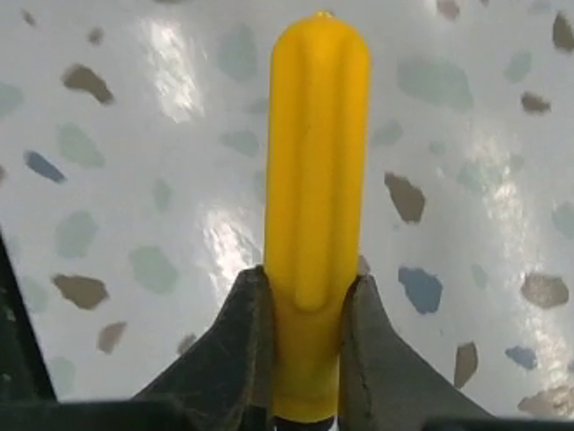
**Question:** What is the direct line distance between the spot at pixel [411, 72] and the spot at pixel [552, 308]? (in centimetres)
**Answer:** 9.4 cm

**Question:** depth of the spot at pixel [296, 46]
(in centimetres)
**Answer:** 11.7 cm

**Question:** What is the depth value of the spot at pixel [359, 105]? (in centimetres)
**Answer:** 12.0 cm

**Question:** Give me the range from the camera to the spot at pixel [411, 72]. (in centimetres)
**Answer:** 23.2 cm

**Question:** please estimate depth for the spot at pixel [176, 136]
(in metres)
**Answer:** 0.243 m

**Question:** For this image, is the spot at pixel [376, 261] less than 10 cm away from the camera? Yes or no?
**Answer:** No

